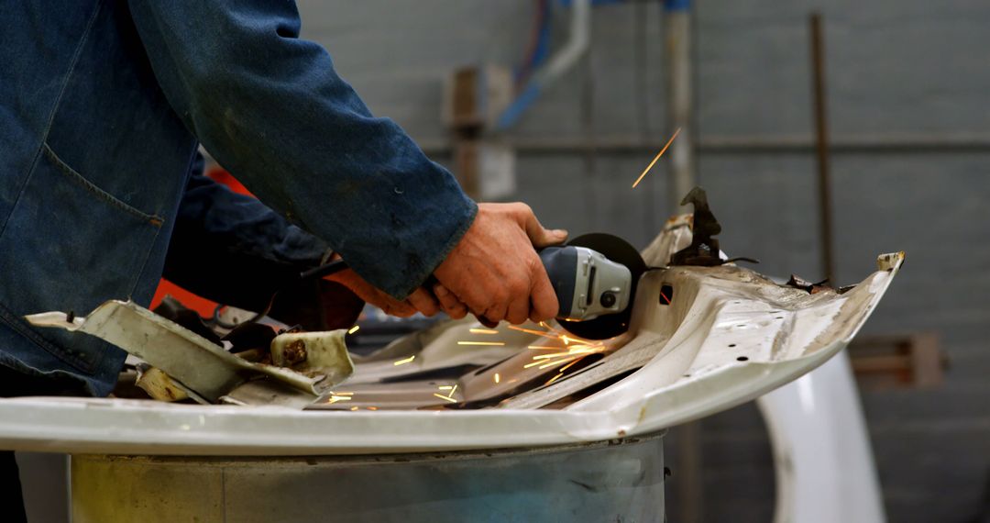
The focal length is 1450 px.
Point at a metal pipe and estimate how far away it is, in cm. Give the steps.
Location: (821, 146)
Endpoints: (816, 13), (833, 284)
Size in the image = √((833 − 816)² + (284 − 13)²) = 272 px
True size ≈ 68.7 cm
Depth = focal length × true size ÷ size in the image = 1450 × 68.7 ÷ 272 = 366.2 cm
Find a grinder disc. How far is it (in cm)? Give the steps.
Location: (618, 257)
Endpoints: (599, 339), (617, 236)
Size in the image = √((617 − 599)² + (339 − 236)²) = 105 px
True size ≈ 12.8 cm
Depth = focal length × true size ÷ size in the image = 1450 × 12.8 ÷ 105 = 176.8 cm
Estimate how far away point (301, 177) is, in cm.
147.4
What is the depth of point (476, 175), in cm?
379.2
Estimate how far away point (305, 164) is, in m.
1.467
